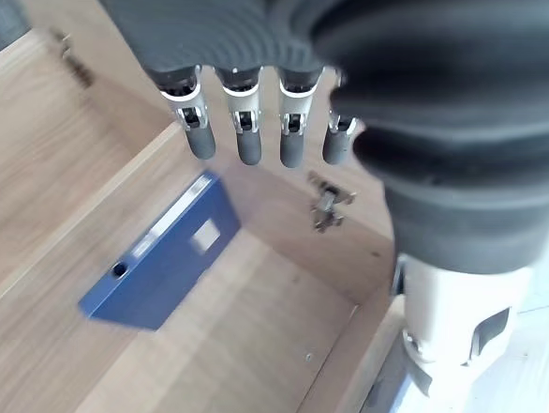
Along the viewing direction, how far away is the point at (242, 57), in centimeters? The depth is 7.8 centimeters.
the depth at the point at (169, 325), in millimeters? I'd estimate 550 millimeters.
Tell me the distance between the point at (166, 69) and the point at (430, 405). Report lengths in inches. That's roughly 11.1 inches.
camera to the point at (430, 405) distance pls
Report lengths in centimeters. That's 21.5 centimeters.
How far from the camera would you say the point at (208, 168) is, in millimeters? The depth is 446 millimeters.
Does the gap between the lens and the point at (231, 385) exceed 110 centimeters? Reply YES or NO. NO
